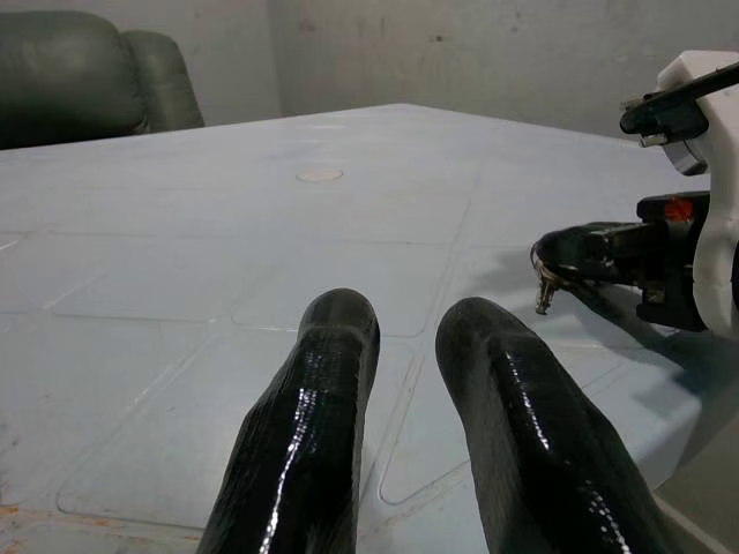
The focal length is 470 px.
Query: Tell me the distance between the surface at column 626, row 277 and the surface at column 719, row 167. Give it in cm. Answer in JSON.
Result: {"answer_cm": 6.9}
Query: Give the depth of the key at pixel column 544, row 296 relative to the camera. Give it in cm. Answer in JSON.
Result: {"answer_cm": 25.4}
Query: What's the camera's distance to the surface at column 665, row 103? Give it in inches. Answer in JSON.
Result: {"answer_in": 6.5}
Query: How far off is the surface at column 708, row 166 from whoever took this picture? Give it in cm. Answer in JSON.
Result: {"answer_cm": 18.0}
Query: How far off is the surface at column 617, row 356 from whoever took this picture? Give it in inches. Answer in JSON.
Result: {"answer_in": 8.5}
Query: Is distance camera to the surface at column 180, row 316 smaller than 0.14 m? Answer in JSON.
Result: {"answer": false}
